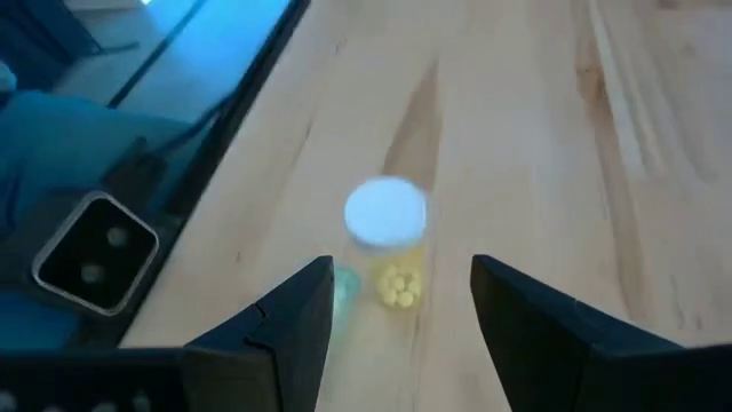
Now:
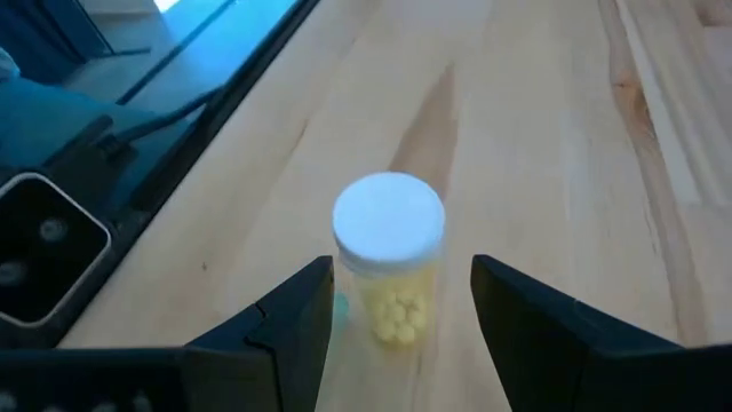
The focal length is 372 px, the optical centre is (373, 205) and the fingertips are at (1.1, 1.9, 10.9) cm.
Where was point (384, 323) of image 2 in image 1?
[388, 291]
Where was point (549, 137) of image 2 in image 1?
[521, 127]
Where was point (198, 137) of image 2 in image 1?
[216, 144]
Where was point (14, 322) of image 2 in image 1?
[98, 310]
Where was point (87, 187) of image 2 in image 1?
[135, 199]
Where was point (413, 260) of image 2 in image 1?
[408, 241]
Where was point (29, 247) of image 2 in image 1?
[99, 252]
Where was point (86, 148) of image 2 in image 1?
[130, 167]
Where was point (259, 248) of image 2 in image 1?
[280, 239]
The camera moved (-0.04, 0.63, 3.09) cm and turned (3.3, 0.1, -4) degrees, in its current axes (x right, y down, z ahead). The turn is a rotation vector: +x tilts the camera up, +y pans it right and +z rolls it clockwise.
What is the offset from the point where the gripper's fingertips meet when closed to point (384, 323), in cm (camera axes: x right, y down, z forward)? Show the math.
Same point in image 1: (388, 291)
Lens distortion: small
Without the rotation = (388, 291) rotated by (-3.3, -0.1, 4) degrees = (381, 315)
Parallax in y = 315 - 323 = -8 px, too small to triangulate
Estimated depth ~ 11.8 cm
Right of the camera = (x - centre x) * depth / focal length = (384 - 373) * 11.8 / 372 = 0.3 cm
Down from the camera = (y - centre y) * depth / focal length = (323 - 205) * 11.8 / 372 = 3.7 cm
From the fingertips = (right, down, depth) - fingertips = (0.3, 3.7, 11.8) - (1.1, 1.9, 10.9) = (-0.8, 1.8, 0.9) cm
Between the fingers? no
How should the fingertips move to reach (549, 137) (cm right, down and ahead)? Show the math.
Same point in image 1: (521, 127)
Lens distortion: small
Without the rotation = (521, 127) rotated by (-3.3, -0.1, 4) degrees = (523, 159)
Parallax in x = 523 - 549 = -26 px
Pixels from centre = 523 - 373 = 150 px
Depth = (focal length * move right - pixels from centre * move ahead) / parallax = (372 * (-0.04) - 150 * 3.09) / (-26) = (-14.88 - 463.5) / (-26) = -478.38 / (-26) = 18.4 cm
Right of the camera = (x - centre x) * depth / focal length = (549 - 373) * 18.4 / 372 = 8.7 cm
Down from the camera = (y - centre y) * depth / focal length = (137 - 205) * 18.4 / 372 = -3.4 cm
From the fingertips = (right, down, depth) - fingertips = (8.7, -3.4, 18.4) - (1.1, 1.9, 10.9) = (7.6, -5.3, 7.5) cm
Between the fingers? no
